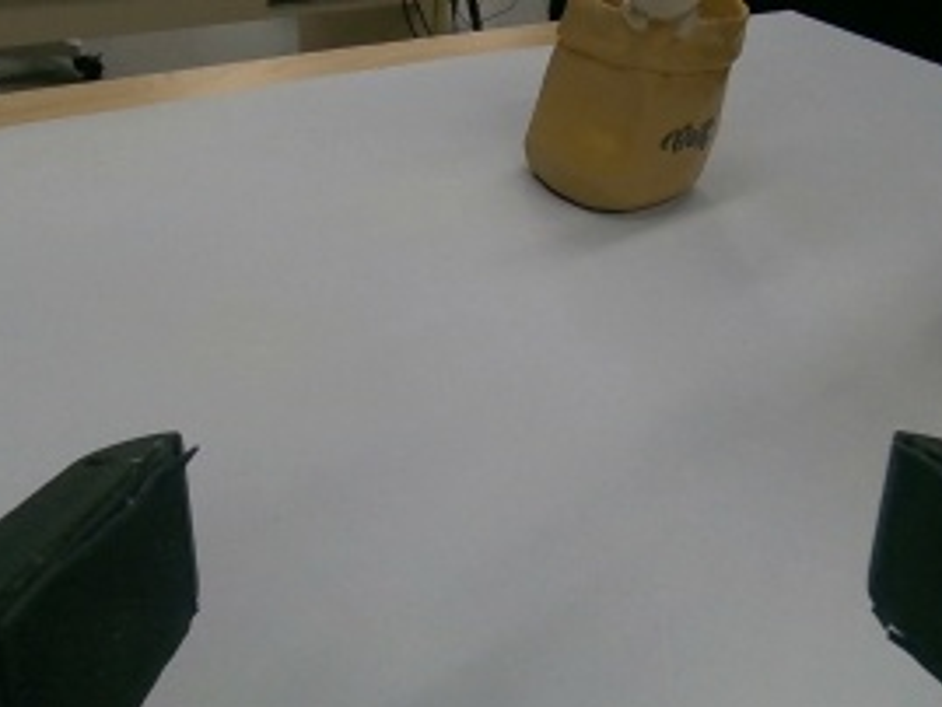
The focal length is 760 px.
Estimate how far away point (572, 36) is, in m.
0.300
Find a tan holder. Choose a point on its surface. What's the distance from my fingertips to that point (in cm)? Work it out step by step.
Where the fingertips would meet: at (513, 470), depth ≈ 11.4 cm
Tan holder: at (625, 117), depth ≈ 30.2 cm
Forward = object depth - fingertip depth = 30.2 - 11.4 = 18.8 cm
Right of the fingertips ≈ 6.0 cm
Down from the fingertips ≈ -12.8 cm
Distance = sqrt(forward^2 + right^2 + down^2) = sqrt(18.8^2 + 6.0^2 + (-12.8)^2) = 23.5 cm
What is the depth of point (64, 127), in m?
0.343
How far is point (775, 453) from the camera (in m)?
0.227
